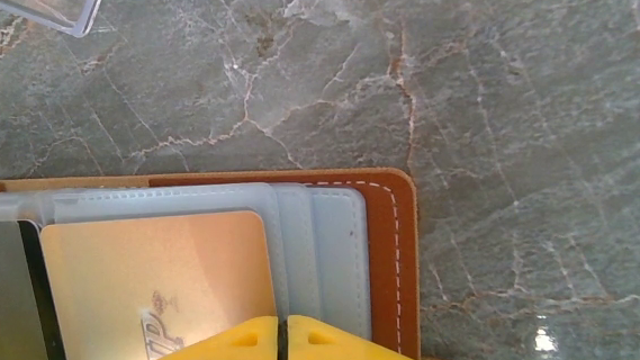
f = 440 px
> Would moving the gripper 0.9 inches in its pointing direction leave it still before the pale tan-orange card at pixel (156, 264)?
No
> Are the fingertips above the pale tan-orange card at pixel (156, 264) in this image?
No.
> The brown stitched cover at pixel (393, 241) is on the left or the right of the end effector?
From what I can see, right.
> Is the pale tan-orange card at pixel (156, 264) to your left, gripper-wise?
Yes
